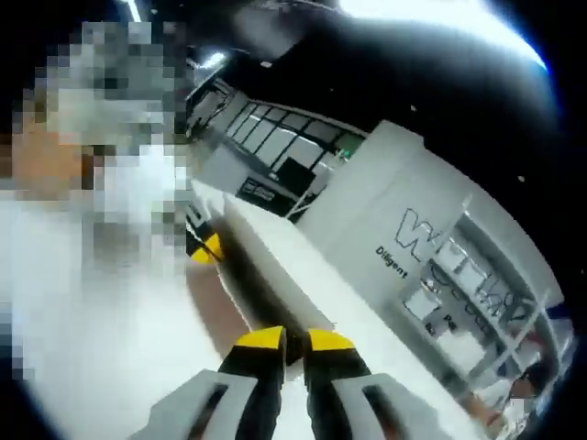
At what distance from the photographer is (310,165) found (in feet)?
12.208

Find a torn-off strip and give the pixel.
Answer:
(275, 275)

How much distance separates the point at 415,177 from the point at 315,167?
200.5 centimetres

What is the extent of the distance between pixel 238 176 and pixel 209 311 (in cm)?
204.0

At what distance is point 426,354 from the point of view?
5.126 ft

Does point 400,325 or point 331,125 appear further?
point 331,125

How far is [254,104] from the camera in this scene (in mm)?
5138

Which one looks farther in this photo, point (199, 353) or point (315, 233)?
point (315, 233)

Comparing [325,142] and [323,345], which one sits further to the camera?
[325,142]

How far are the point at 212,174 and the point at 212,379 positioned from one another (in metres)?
2.663

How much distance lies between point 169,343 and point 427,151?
3.040 metres

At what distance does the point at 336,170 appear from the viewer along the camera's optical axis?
261.0cm

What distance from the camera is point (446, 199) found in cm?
185.6

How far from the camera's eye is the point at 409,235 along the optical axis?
6.860 feet

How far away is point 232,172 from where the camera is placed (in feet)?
6.940

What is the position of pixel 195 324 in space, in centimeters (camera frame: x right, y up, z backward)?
(-13.3, -11.7, -21.8)

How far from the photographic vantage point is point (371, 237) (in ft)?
7.804

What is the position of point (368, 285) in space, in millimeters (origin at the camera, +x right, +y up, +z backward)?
(937, -618, -2292)
